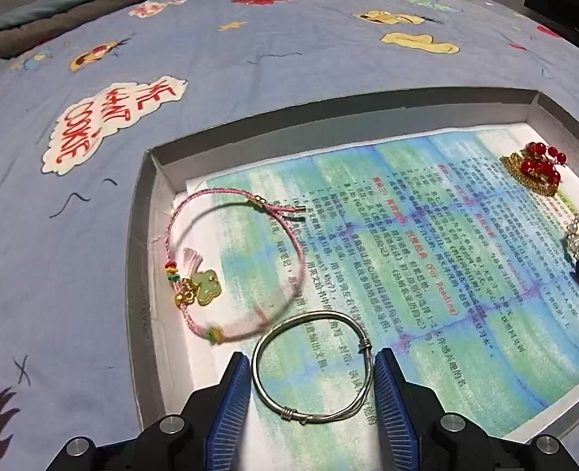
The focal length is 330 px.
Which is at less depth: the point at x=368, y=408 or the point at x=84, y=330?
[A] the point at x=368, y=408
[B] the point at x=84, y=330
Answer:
A
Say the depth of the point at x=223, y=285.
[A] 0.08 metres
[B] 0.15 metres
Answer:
B
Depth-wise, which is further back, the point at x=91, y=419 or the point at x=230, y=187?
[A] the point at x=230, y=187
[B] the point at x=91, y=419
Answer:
A
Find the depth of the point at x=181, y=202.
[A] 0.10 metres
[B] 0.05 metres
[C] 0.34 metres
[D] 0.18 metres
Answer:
D
